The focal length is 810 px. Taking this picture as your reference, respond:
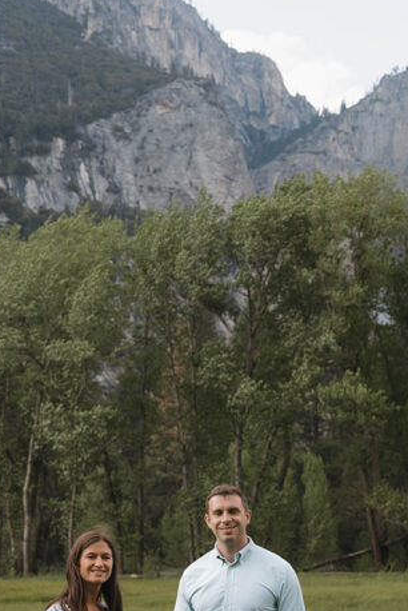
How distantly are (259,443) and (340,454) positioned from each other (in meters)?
12.3

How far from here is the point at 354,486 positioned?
44209mm

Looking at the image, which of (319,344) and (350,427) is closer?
(319,344)

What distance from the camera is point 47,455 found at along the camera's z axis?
38.1m

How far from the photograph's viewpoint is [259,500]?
38.6 meters

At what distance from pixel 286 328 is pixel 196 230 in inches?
237

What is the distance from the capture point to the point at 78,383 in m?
35.4

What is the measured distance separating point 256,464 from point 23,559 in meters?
15.1

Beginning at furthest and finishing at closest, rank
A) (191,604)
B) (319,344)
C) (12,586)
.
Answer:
(319,344) > (12,586) > (191,604)

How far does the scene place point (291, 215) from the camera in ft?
120

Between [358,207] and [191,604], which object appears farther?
[358,207]

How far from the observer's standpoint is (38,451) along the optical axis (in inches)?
1469

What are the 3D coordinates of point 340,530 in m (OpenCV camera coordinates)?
(8.79, 14.52, 52.00)

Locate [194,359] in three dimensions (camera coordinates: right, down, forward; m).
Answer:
(-0.47, 2.52, 37.26)

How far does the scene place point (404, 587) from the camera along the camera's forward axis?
86.7 feet

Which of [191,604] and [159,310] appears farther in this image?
[159,310]

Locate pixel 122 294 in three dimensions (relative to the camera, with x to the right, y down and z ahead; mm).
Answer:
(-3857, -488, 38115)

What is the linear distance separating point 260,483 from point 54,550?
16453 millimetres

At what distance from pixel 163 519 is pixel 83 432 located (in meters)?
22.0

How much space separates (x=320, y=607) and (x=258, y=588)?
17896 millimetres

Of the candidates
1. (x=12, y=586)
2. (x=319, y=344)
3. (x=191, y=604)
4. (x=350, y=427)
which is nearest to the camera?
(x=191, y=604)

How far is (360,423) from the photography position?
112ft

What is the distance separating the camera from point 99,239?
39.6 m
